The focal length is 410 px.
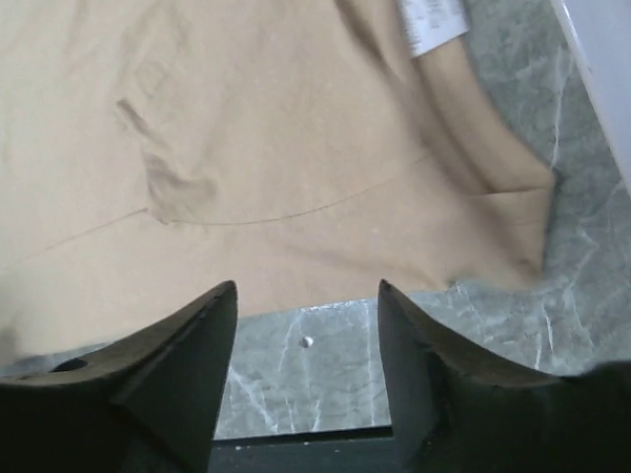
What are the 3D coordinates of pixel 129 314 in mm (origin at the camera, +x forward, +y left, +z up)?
(391, 176, -74)

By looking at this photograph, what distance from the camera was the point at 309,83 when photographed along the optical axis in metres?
0.24

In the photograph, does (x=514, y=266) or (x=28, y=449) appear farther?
(x=514, y=266)

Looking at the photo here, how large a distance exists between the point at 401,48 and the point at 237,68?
0.11 metres

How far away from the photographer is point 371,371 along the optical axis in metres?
0.28

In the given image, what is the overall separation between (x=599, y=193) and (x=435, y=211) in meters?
0.08

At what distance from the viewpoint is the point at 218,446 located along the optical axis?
382mm

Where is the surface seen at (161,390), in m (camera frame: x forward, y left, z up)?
(0.081, 0.030, -0.030)

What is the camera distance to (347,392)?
29.3 cm

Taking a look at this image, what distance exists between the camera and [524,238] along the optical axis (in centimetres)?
20.9

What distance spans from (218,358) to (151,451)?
46mm

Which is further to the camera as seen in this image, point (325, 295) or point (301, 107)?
point (325, 295)

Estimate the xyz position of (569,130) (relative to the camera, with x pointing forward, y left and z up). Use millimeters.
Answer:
(188, -117, 49)

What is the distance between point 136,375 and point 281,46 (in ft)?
0.72

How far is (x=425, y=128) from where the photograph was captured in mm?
218

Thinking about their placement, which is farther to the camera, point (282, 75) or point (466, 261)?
point (282, 75)

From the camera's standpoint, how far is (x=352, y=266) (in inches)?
10.32

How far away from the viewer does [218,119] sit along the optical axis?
279 mm

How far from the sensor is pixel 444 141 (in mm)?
215

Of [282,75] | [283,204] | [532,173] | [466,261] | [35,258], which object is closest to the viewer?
[532,173]

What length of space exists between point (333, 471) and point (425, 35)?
0.31m

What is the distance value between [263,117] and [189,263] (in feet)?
0.45

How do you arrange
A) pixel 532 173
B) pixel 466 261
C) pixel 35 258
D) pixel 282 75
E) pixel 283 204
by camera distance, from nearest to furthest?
pixel 532 173, pixel 466 261, pixel 282 75, pixel 283 204, pixel 35 258
